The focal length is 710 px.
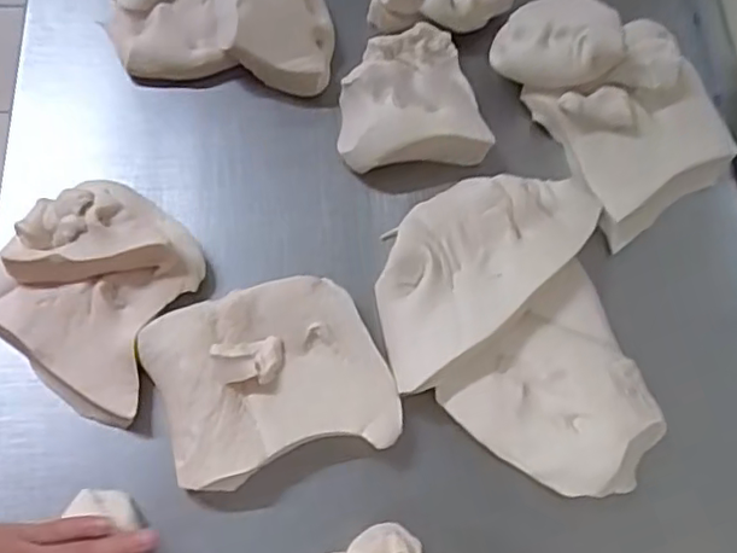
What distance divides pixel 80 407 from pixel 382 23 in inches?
15.82

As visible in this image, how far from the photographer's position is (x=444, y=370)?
0.515m

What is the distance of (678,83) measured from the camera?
23.74 inches

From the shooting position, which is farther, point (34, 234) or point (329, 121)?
point (329, 121)

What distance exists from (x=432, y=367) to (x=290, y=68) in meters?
0.269

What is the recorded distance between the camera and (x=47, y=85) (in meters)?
0.604

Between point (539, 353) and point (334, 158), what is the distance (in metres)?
0.228

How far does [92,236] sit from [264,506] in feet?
0.748

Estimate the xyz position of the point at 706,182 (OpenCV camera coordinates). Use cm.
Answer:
(27.8, -7.7, 60.2)

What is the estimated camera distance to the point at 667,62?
0.598 metres

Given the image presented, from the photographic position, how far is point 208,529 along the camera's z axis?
48.3cm

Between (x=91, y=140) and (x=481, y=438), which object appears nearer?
(x=481, y=438)

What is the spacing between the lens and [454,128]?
568 mm

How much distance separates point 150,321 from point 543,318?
0.286 m

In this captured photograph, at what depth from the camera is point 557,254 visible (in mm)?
532

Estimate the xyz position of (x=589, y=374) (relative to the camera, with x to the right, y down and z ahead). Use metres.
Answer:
(0.157, 0.070, 0.513)

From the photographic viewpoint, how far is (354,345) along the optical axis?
20.40 inches

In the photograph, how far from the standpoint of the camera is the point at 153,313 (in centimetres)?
52.0

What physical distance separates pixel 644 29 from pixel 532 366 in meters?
0.311

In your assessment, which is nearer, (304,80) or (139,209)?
(139,209)

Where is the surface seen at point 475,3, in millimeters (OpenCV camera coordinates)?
(90, -230, 611)
